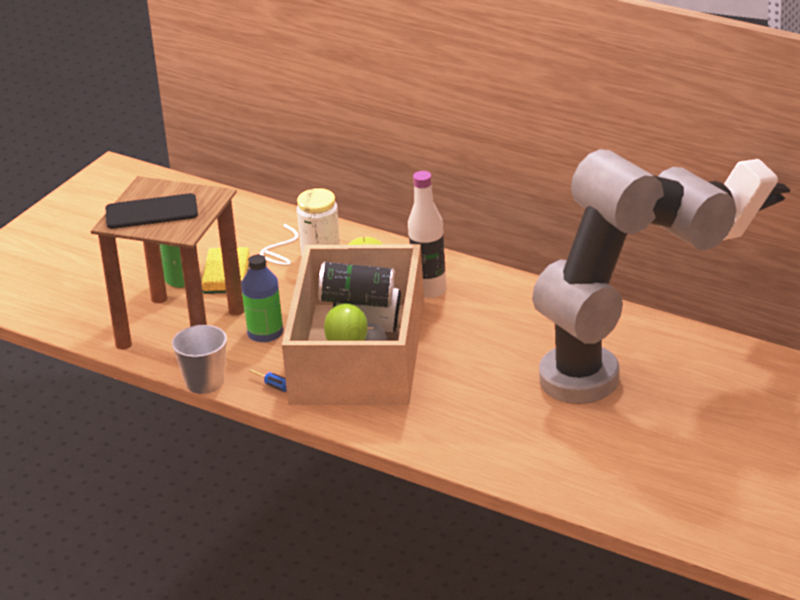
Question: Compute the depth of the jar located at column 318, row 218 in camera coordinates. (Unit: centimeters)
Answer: 415 centimetres.

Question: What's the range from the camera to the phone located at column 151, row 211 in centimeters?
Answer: 392 centimetres.

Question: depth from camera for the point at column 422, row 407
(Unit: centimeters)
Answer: 383 centimetres.

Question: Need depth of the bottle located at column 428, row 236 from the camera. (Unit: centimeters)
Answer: 403 centimetres.

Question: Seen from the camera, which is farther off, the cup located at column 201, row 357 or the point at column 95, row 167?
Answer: The point at column 95, row 167.

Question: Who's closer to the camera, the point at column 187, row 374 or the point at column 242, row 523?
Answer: The point at column 187, row 374.

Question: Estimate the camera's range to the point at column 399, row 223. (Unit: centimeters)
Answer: 453 centimetres.

